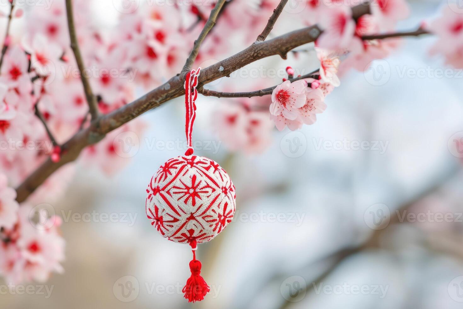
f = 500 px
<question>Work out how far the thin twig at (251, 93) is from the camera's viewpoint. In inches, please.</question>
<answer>I'd say 12.5 in.</answer>
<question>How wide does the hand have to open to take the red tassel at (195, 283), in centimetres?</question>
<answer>1.4 cm, roughly.</answer>
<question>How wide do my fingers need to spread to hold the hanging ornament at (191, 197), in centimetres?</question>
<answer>About 6.0 cm, judging by the image.</answer>
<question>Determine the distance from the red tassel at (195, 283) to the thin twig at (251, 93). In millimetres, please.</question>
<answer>Roughly 140 mm.</answer>
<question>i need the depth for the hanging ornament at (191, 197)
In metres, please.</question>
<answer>Close to 0.334 m.</answer>
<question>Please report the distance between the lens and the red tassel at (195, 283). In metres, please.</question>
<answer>The red tassel at (195, 283) sits about 0.352 m away.</answer>
